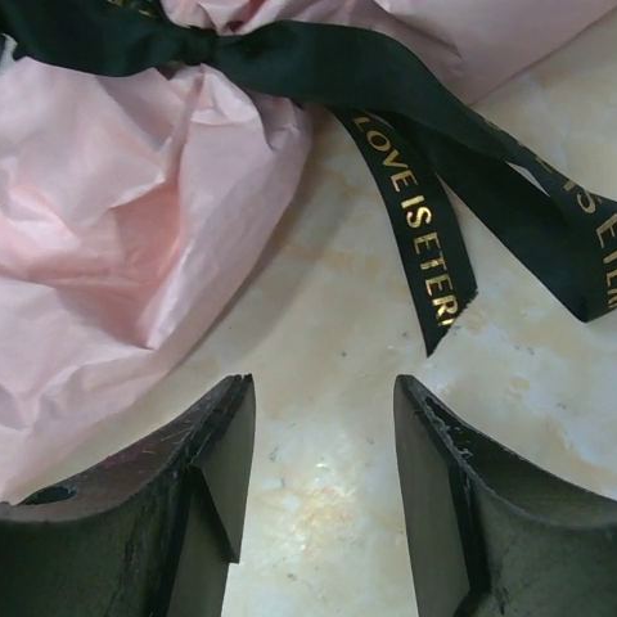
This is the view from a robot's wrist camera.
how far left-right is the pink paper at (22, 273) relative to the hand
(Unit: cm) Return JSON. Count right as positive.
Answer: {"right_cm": -11.8}
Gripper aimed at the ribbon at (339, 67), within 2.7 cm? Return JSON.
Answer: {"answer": false}
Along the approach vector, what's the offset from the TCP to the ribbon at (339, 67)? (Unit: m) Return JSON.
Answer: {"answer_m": 0.087}
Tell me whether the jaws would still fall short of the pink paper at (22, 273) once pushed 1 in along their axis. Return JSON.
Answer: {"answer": true}
